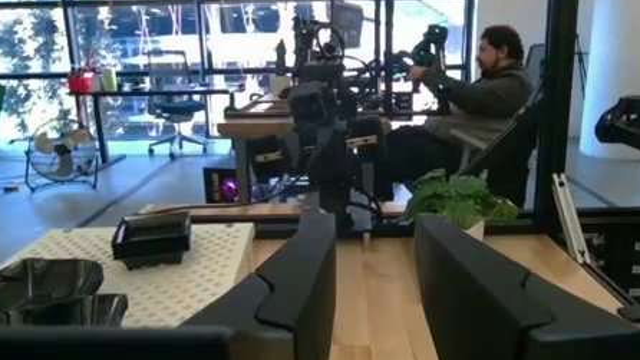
**Question:** sideways + vertical offset from gripper axis to the dark rounded dish near [38, 281]
Measure in meters.
**Answer:** Left: 0.23m; down: 0.15m

**Question:** how far do I still have to push forward to be even with the dark rounded dish near [38, 281]
Measure in meters.
**Answer:** ~0.19m

